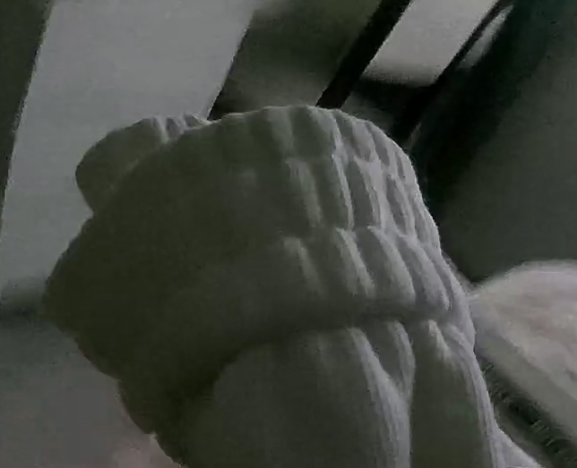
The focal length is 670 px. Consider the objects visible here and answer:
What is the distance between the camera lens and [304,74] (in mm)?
1378

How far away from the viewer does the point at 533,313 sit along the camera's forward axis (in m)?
0.48

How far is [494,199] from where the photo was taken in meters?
1.81

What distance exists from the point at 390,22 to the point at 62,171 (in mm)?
586

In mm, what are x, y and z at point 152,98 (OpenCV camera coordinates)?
(-213, -210, 1011)

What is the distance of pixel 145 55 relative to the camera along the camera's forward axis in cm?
94.9

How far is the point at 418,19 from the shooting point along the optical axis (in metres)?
1.13

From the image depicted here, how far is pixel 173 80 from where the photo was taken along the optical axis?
101.5cm

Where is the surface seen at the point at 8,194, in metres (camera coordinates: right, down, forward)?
(-0.417, -0.063, 0.931)

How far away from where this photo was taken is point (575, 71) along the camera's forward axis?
1.61 meters

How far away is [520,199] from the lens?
1.76m

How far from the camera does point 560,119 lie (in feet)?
5.42

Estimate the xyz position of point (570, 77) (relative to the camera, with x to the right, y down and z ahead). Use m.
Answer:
(0.730, -0.427, 1.624)

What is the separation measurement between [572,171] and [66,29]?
132.6cm
